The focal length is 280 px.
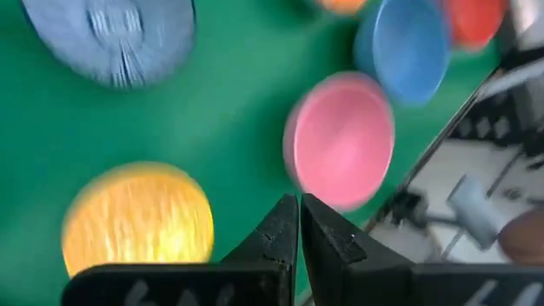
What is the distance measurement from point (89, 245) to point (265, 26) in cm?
28.7

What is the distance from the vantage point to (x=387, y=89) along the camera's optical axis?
0.360 meters

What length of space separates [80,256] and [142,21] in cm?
20.2

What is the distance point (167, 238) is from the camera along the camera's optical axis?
0.262 meters

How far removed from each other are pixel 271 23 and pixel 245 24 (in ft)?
0.113

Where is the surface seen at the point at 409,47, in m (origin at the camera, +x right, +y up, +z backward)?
(0.207, 0.159, -0.422)

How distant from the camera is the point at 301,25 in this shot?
0.358m

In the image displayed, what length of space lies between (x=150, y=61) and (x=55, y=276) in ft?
0.731

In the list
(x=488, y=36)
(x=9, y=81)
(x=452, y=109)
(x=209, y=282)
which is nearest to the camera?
(x=209, y=282)

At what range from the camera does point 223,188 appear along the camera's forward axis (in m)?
0.336

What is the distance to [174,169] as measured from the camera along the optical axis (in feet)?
1.000

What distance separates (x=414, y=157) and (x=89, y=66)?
503 millimetres

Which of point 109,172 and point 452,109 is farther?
point 452,109

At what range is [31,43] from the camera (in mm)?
234

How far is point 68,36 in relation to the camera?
0.212 meters

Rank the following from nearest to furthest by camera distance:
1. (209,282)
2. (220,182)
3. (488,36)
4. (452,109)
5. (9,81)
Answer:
1. (209,282)
2. (9,81)
3. (220,182)
4. (488,36)
5. (452,109)

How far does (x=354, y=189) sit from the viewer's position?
0.342 metres

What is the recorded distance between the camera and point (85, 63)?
21.1 cm

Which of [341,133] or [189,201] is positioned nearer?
[189,201]

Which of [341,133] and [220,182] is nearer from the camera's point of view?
[220,182]

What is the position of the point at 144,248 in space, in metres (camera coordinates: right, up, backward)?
(-0.115, -0.086, -0.253)

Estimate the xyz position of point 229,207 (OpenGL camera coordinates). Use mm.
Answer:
(-52, -66, -344)

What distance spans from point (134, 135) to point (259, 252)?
261mm
